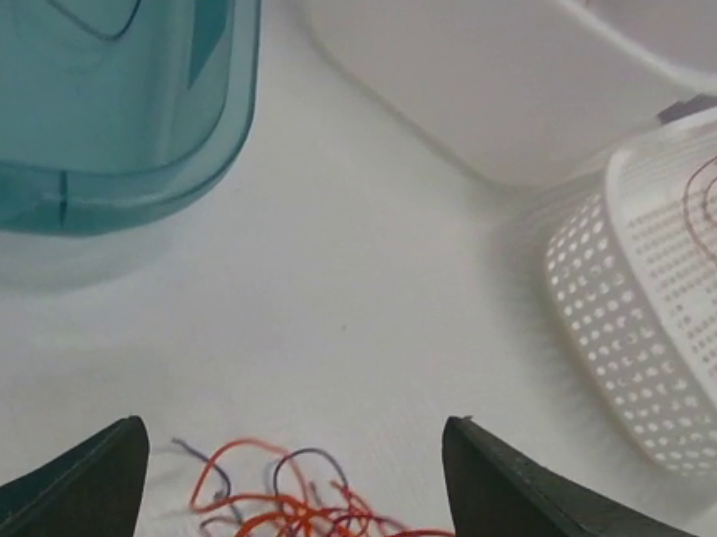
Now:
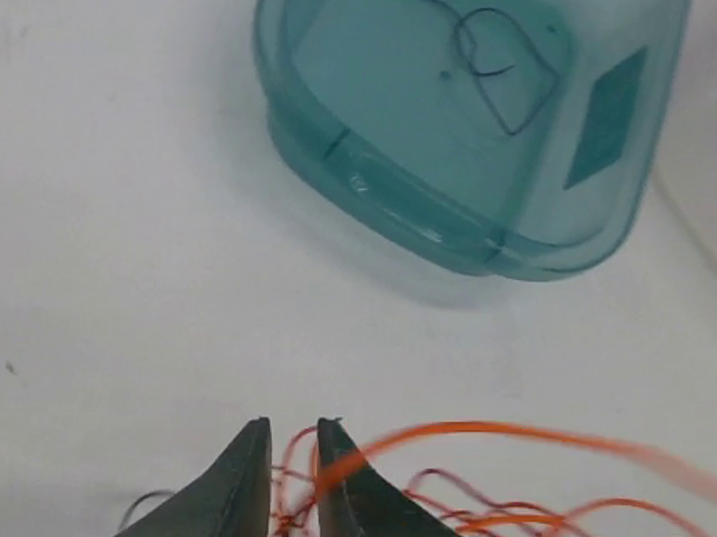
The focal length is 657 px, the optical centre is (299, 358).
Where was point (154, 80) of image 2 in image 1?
out of view
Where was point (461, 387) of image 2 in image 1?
[132, 378]
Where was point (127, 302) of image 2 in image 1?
out of view
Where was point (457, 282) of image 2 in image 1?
[91, 247]
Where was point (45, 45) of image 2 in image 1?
out of view
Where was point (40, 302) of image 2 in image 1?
out of view
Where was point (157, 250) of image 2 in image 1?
out of view
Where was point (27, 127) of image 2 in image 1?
out of view
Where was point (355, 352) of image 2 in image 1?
out of view
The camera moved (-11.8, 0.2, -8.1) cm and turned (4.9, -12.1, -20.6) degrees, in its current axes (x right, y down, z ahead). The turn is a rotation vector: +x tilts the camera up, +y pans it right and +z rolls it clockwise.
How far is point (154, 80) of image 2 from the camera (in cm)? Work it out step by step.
Same point in image 1: out of view, so can't triangulate
Estimated depth ≈ 40.0 cm
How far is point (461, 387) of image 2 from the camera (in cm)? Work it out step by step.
Same point in image 1: (132, 378)
Lens distortion: small
Corrected for the turn = (132, 378) rotated by (-4.9, 12.1, 20.6) degrees = (265, 398)
Parallax in x = 265 - 461 = -196 px
Pixels from centre = 265 - 299 = -34 px
Depth = (focal length × move right - pixels from centre × move ahead) / parallax = (657 × (-11.8) - (-34) × (-8.1)) / (-196) = (-7752.6 - 275.4) / (-196) = -8028 / (-196) = 41.0 cm
